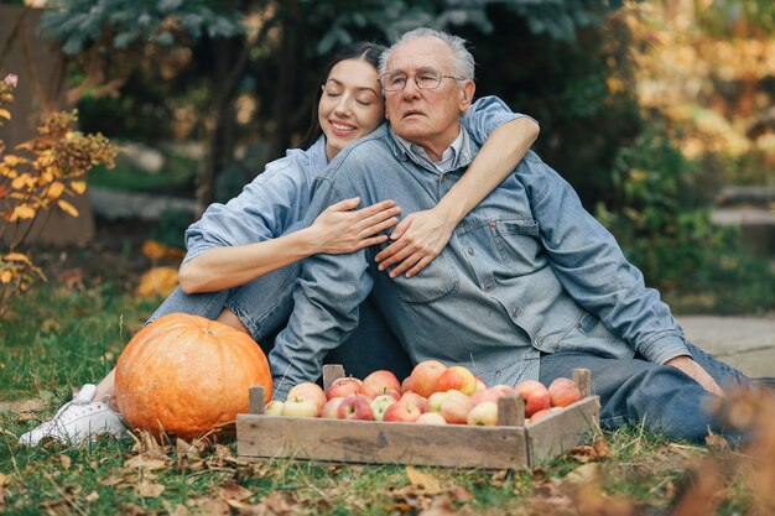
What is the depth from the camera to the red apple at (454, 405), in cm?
333.8
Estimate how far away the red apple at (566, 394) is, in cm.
348.0
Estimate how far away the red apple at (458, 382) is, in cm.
358.4
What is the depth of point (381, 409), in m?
3.404
